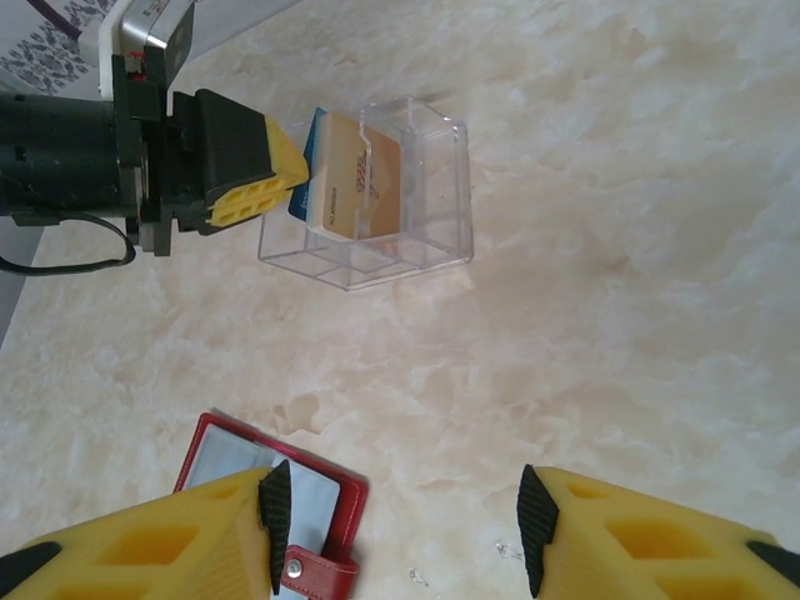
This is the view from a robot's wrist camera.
> What move do the gripper fingers need, in their own frame, to reach the credit cards located at (356,188)?
[A] 2 centimeters right; 1 centimeter up; 22 centimeters forward
[B] 2 centimeters left; 1 centimeter up; 22 centimeters forward
[B] 2 centimeters left; 1 centimeter up; 22 centimeters forward
> Can you tell me how I should move the hand, sideways, vertically and forward or back, to get to the card holder located at (319,501)?
[A] 5 centimeters left; 16 centimeters up; 14 centimeters forward
[B] 5 centimeters right; 16 centimeters down; 14 centimeters forward
[C] 5 centimeters left; 16 centimeters down; 14 centimeters forward
[D] 5 centimeters right; 16 centimeters up; 14 centimeters forward
[C] 5 centimeters left; 16 centimeters down; 14 centimeters forward
